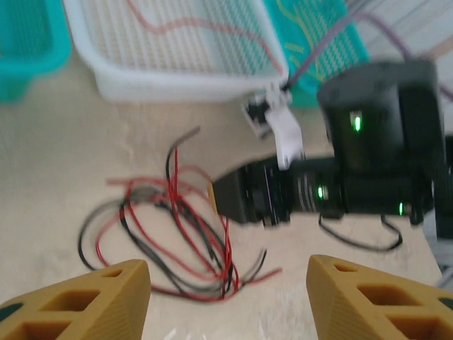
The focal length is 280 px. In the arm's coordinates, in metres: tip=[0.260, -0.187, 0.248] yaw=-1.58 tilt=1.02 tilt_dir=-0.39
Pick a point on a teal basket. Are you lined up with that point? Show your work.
Teal basket: at (35, 38)
Where the gripper would land if lowered straight down: (104, 290)
Gap right in the image ≈ -0.114 m
Gap up in the image ≈ 0.211 m
Image right, in the arm's axes = (cos(yaw), sin(yaw)) = (cos(-1.58), sin(-1.58)) = (-0.009, -1.000)
Image up, in the arm's axes = (-sin(yaw), cos(yaw)) = (1.000, -0.009)
Move = gap right × image right + gap up × image up = -0.114 × (-0.009, -1.000) + 0.211 × (1.000, -0.009) = (0.212, 0.112) m
Goal = tip + move = (0.260, -0.187) + (0.212, 0.112) = (0.472, -0.075) m
Length of the move = √(0.212² + 0.112²) = 0.240 m
Lined up (within 0.02 m)? 0.240 ≥ 0.02, so no
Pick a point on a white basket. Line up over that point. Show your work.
White basket: at (194, 64)
Where the gripper would land if lowered straight down: (104, 290)
Gap right in the image ≈ 0.069 m
Gap up in the image ≈ 0.325 m
Image right, in the arm's axes = (cos(yaw), sin(yaw)) = (cos(-1.58), sin(-1.58)) = (-0.009, -1.000)
Image up, in the arm's axes = (-sin(yaw), cos(yaw)) = (1.000, -0.009)
Move = gap right × image right + gap up × image up = 0.069 × (-0.009, -1.000) + 0.325 × (1.000, -0.009) = (0.324, -0.072) m
Goal = tip + move = (0.260, -0.187) + (0.324, -0.072) = (0.584, -0.259) m
Length of the move = √(0.324² + (-0.072)²) = 0.332 m
Lined up to begin with (within 0.02 m)? 0.332 ≥ 0.02, so no
